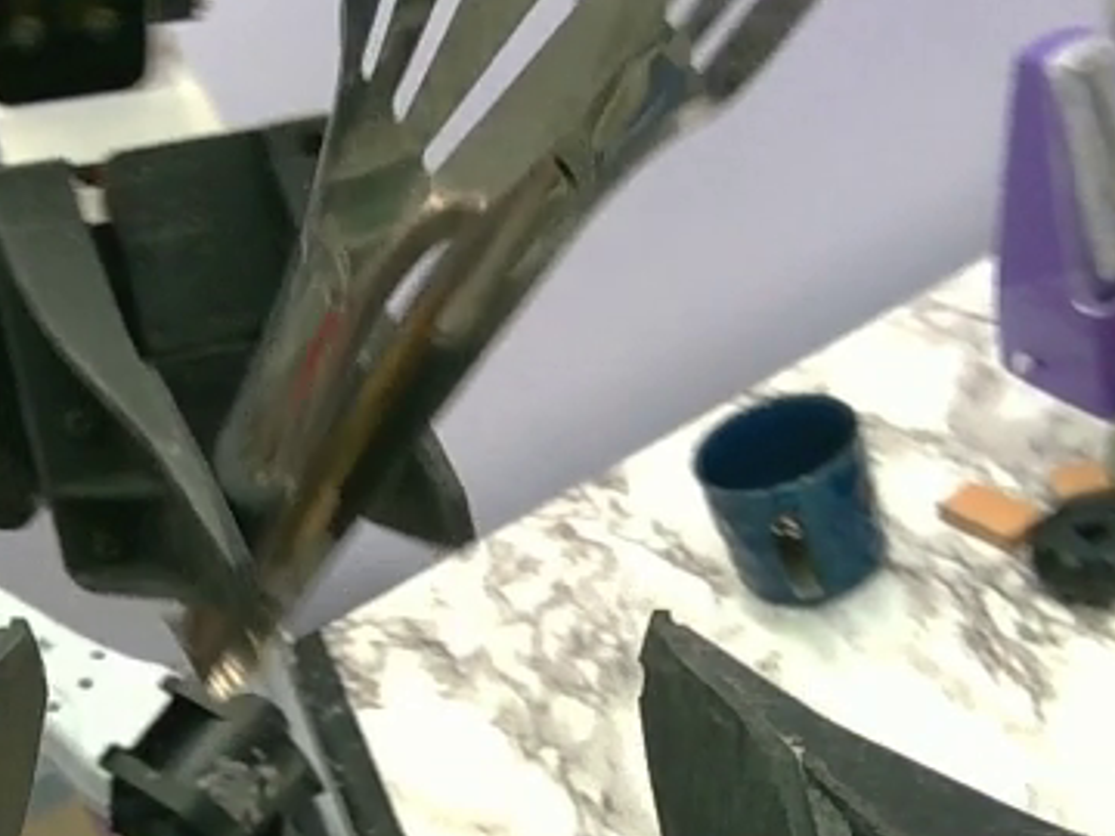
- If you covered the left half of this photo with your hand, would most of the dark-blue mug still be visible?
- yes
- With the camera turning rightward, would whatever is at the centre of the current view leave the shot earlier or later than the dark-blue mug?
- earlier
